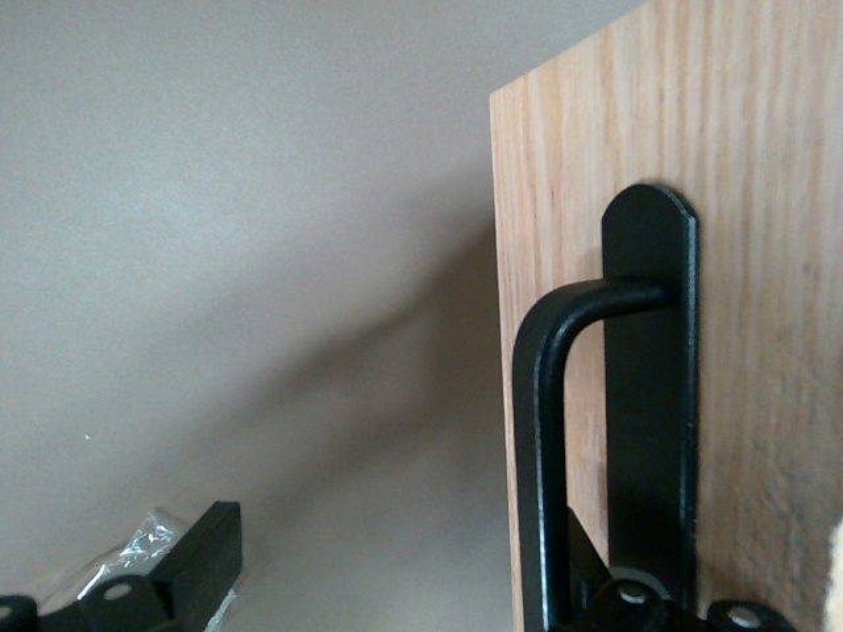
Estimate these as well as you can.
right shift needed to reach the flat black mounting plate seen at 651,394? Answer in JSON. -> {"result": true}
